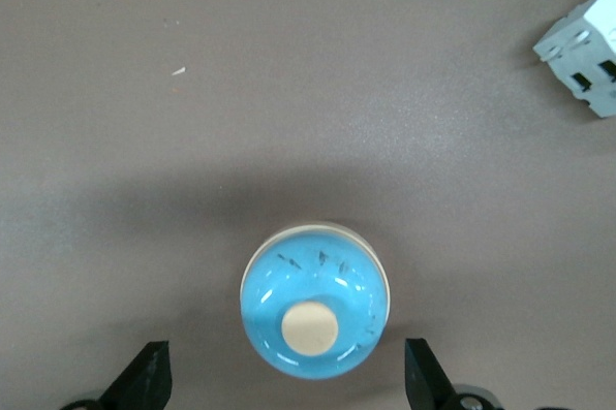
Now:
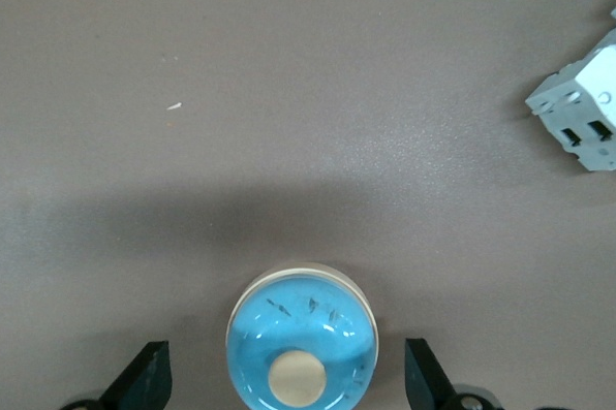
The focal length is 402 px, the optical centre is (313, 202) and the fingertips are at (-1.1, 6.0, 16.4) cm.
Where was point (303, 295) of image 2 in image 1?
[313, 249]
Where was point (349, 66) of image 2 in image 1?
[351, 21]
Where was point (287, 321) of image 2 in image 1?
[298, 275]
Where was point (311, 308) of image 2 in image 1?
[321, 260]
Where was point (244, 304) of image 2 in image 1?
[254, 264]
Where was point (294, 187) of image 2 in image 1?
[300, 147]
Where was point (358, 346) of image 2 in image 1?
[369, 298]
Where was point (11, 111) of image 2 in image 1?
[19, 84]
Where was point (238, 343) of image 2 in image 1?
[250, 301]
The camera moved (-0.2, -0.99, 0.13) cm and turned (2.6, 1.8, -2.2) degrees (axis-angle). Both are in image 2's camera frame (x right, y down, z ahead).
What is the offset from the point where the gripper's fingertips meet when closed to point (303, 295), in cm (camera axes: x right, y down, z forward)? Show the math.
Same point in image 1: (313, 249)
Lens distortion: small
Without the rotation = (313, 249) rotated by (-2.6, -1.8, 2.2) degrees = (298, 267)
Parallax in y = 267 − 295 = -28 px
Pixels from centre = 267 − 202 = 65 px
Depth = (focal length × move down − pixels from centre × move ahead) ÷ parallax = (402 × (-0.99) − 65 × 0.13) ÷ (-28) = (-397.98 − 8.45) ÷ (-28) = -406.43 ÷ (-28) = 14.5 cm
Right of the camera = (x − centre x) × depth ÷ focal length = (303 − 313) × 14.5 ÷ 402 = -0.4 cm
Down from the camera = (y − centre y) × depth ÷ focal length = (295 − 202) × 14.5 ÷ 402 = 3.4 cm
From the fingertips = (right, down, depth) − fingertips = (-0.4, 3.4, 14.5) − (-1.1, 6.0, 16.4) = (0.7, -2.6, -1.9) cm
Would the fingertips close on that exact spot? no
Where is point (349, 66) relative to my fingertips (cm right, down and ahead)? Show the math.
Same point in image 1: (351, 21)
Lens distortion: small
Without the rotation = (351, 21) rotated by (-2.6, -1.8, 2.2) degrees = (344, 44)
Parallax in y = 44 − 66 = -22 px
Pixels from centre = 44 − 202 = -158 px
Depth = (focal length × move down − pixels from centre × move ahead) ÷ parallax = (402 × (-0.99) − (-158) × 0.13) ÷ (-22) = (-397.98 − (-20.54)) ÷ (-22) = -377.44 ÷ (-22) = 17.2 cm
Right of the camera = (x − centre x) × depth ÷ focal length = (349 − 313) × 17.2 ÷ 402 = 1.5 cm
Down from the camera = (y − centre y) × depth ÷ focal length = (66 − 202) × 17.2 ÷ 402 = -5.8 cm
From the fingertips = (right, down, depth) − fingertips = (1.5, -5.8, 17.2) − (-1.1, 6.0, 16.4) = (2.6, -11.8, 0.8) cm
Would the fingertips close on that exact spot? no
